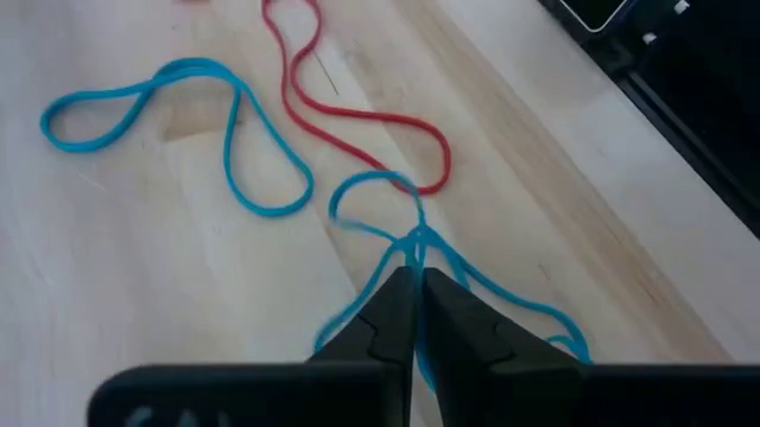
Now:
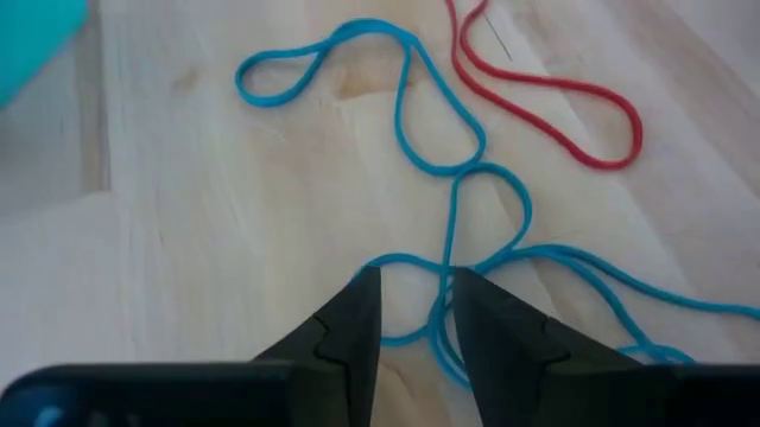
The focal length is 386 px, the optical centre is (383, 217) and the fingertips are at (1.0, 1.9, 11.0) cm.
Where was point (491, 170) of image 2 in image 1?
[319, 205]
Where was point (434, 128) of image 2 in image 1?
[262, 168]
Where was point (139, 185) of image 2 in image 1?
out of view
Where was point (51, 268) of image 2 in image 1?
out of view
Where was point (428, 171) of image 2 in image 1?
[258, 213]
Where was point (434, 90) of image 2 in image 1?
[262, 130]
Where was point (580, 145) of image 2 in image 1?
[399, 173]
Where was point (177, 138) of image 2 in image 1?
out of view
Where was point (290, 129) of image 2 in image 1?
[107, 175]
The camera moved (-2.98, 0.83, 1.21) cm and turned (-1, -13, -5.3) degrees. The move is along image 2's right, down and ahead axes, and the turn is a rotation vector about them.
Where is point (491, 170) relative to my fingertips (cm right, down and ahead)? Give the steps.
In image 1: (319, 205)
Lens distortion: small
Without the rotation = (319, 205) rotated by (1, 13, 5.3) degrees = (409, 197)
Disparity in x = 409 - 491 = -82 px
Pixels from centre = 409 - 383 = 26 px
Depth = (focal length * move right - pixels from centre * move ahead) / disparity = (386 * (-2.98) - 26 * 1.21) / (-82) = (-1150.28 - 31.46) / (-82) = -1181.74 / (-82) = 14.4 cm
Right of the camera = (x - centre x) * depth / focal length = (491 - 383) * 14.4 / 386 = 4.0 cm
Down from the camera = (y - centre y) * depth / focal length = (170 - 217) * 14.4 / 386 = -1.8 cm
Offset = (right, down, depth) - fingertips = (4.0, -1.8, 14.4) - (1.0, 1.9, 11.0) = (3.0, -3.7, 3.4) cm
If I closed now, would that point be between the fingertips? no
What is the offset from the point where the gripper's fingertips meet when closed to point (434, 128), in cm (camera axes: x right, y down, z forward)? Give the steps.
In image 1: (262, 168)
Lens distortion: small
Without the rotation = (262, 168) rotated by (1, 13, 5.3) degrees = (358, 157)
Disparity in x = 358 - 434 = -76 px
Pixels from centre = 358 - 383 = -25 px
Depth = (focal length * move right - pixels from centre * move ahead) / disparity = (386 * (-2.98) - (-25) * 1.21) / (-76) = (-1150.28 - (-30.25)) / (-76) = -1120.03 / (-76) = 14.7 cm
Right of the camera = (x - centre x) * depth / focal length = (434 - 383) * 14.7 / 386 = 1.9 cm
Down from the camera = (y - centre y) * depth / focal length = (128 - 217) * 14.7 / 386 = -3.4 cm
Offset = (right, down, depth) - fingertips = (1.9, -3.4, 14.7) - (1.0, 1.9, 11.0) = (0.9, -5.3, 3.7) cm
If I closed now, would that point be between the fingertips? no
